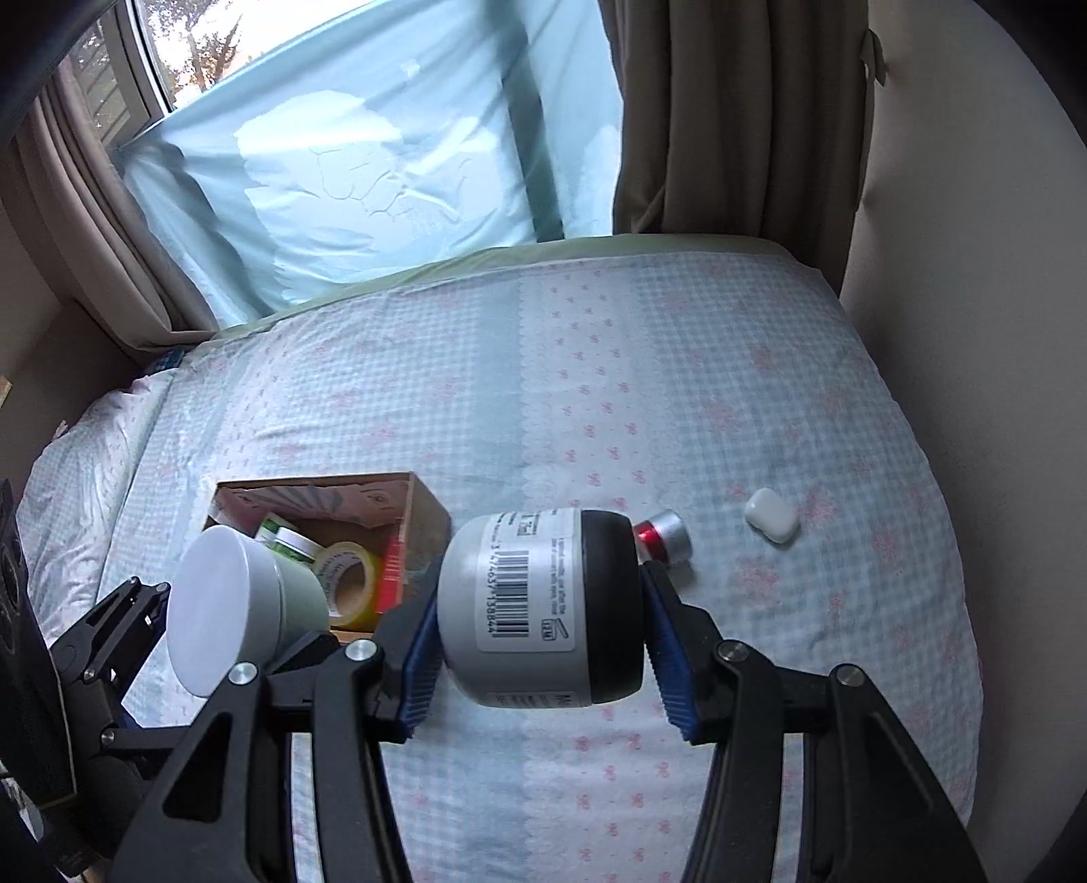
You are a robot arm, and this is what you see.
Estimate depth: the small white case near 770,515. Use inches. 14.9 inches
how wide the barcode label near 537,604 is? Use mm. 23 millimetres
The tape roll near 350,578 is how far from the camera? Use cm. 43.9 centimetres
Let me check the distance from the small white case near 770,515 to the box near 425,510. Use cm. 34.5 centimetres
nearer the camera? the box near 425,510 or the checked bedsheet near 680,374 the box
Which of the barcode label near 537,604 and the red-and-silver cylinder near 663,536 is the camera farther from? the red-and-silver cylinder
